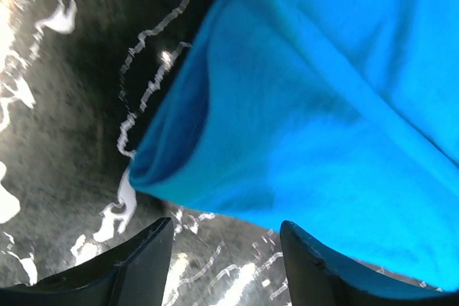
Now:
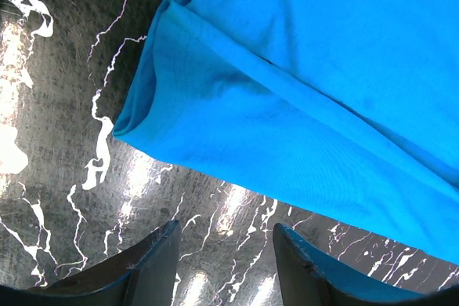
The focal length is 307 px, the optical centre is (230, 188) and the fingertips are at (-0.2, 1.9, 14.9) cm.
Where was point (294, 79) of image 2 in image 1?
[387, 105]
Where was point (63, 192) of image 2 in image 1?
[66, 244]
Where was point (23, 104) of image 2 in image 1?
[16, 130]
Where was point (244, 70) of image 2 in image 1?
[338, 85]
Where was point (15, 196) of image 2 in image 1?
out of view
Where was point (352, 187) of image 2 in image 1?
[408, 235]
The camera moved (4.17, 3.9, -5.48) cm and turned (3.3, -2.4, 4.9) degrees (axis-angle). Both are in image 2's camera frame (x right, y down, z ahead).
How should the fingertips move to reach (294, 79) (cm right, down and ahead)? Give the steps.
In image 1: (387, 105)
Lens distortion: small
Without the rotation = (387, 105) rotated by (-3.3, 2.4, -4.9) degrees = (394, 108)
Shift in x = 394 − 294 = 100 px
Pixels from centre = 394 − 230 = 164 px
Depth = (focal length × move right − pixels from centre × move ahead) ÷ shift = (307 × 4.17 − 164 × (-5.48)) ÷ 100 = (1280.19 − (-898.72)) ÷ 100 = 2178.91 ÷ 100 = 21.8 cm
Right of the camera = (x − centre x) × depth ÷ focal length = (294 − 230) × 21.8 ÷ 307 = 4.5 cm
Down from the camera = (y − centre y) × depth ÷ focal length = (79 − 188) × 21.8 ÷ 307 = -7.7 cm
Offset = (right, down, depth) − fingertips = (4.5, -7.7, 21.8) − (-0.2, 1.9, 14.9) = (4.7, -9.6, 6.9) cm
If I closed now, would that point be between the fingertips? no
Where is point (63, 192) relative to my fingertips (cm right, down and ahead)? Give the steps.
In image 1: (66, 244)
Lens distortion: small
Without the rotation = (66, 244) rotated by (-3.3, 2.4, -4.9) degrees = (86, 274)
Shift in y = 274 − 192 = 82 px
Pixels from centre = 274 − 188 = 86 px
Depth = (focal length × move down − pixels from centre × move ahead) ÷ shift = (307 × 3.9 − 86 × (-5.48)) ÷ 82 = (1197.3 − (-471.28)) ÷ 82 = 1668.58 ÷ 82 = 20.3 cm
Right of the camera ≈ -11.2 cm
Down from the camera ≈ 0.3 cm
Offset = (right, down, depth) − fingertips = (-11.2, 0.3, 20.3) − (-0.2, 1.9, 14.9) = (-11.0, -1.6, 5.4) cm
If I closed now, would that point be between the fingertips? no
